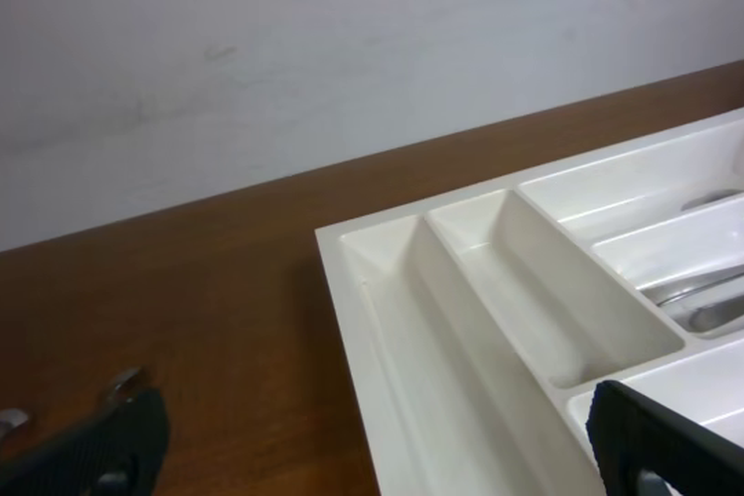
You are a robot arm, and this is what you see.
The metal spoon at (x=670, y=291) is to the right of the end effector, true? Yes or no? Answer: Yes
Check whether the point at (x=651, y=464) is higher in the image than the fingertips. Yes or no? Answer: No.
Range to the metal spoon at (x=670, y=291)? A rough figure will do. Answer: Estimated at 32 centimetres.
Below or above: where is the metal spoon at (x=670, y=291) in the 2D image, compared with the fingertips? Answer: The metal spoon at (x=670, y=291) appears above the fingertips in the 2D image.
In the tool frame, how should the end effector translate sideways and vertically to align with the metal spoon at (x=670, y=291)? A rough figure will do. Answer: The gripper should go 21 centimetres to the right and 9 centimetres down.
